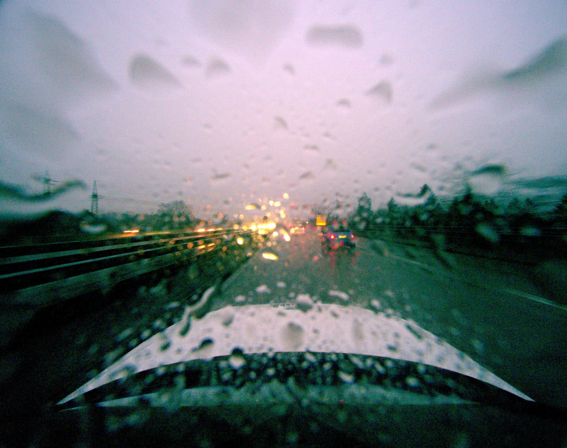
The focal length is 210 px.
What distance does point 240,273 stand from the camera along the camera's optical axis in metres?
6.53

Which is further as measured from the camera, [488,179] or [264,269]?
[488,179]

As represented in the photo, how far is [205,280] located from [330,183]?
67.1 metres

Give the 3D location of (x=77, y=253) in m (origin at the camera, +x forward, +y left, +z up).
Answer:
(4.20, 4.15, -0.60)

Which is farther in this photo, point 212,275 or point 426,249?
point 426,249

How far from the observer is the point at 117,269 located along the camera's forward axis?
11.8ft

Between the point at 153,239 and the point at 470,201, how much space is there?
23.2 meters

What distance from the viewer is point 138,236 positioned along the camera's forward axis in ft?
19.3

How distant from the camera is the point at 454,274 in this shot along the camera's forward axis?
6.09 metres

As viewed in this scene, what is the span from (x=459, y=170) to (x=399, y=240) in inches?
378

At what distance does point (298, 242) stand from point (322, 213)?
45990 mm

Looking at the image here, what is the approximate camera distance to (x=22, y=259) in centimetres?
347

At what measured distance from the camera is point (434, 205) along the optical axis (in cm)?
2102

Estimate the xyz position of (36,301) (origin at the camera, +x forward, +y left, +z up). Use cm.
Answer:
(342, 404, -126)

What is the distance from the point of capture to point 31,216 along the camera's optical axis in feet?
91.2

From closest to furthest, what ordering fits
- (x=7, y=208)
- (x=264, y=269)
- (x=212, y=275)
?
(x=212, y=275), (x=264, y=269), (x=7, y=208)

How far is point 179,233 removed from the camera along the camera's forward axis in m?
8.03

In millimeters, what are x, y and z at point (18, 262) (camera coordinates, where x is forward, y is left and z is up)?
(3644, 4617, -669)

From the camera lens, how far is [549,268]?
23.1 feet

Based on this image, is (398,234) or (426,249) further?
(398,234)

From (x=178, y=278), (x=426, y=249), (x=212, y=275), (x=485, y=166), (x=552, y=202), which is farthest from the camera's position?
(x=485, y=166)

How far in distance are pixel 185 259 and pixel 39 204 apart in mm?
38768

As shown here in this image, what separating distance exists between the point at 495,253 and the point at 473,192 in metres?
11.8
